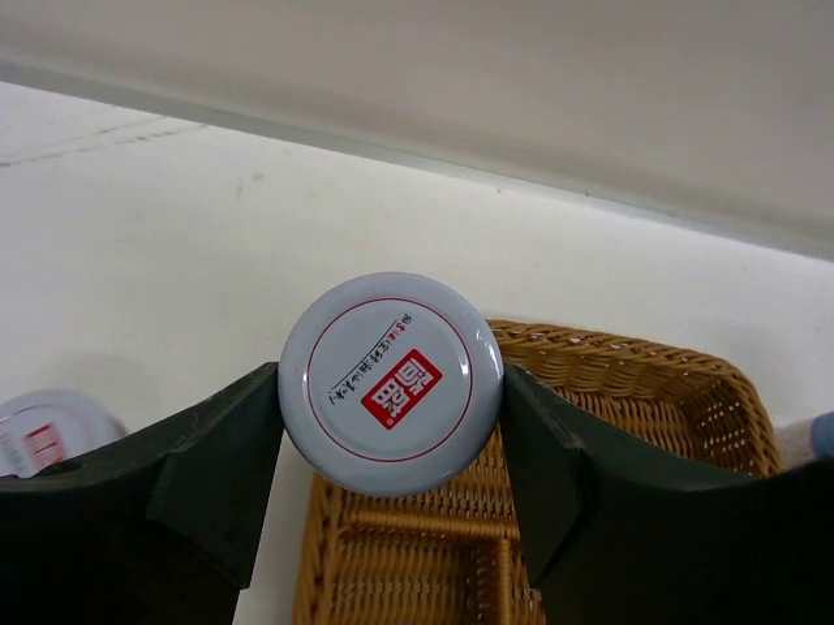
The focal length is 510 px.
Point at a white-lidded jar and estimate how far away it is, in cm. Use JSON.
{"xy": [392, 370], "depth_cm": 13.8}
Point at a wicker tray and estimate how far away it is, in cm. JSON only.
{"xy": [430, 559], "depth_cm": 31.0}
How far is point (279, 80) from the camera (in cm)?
44.4
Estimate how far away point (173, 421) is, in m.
0.099
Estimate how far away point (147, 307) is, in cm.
35.7
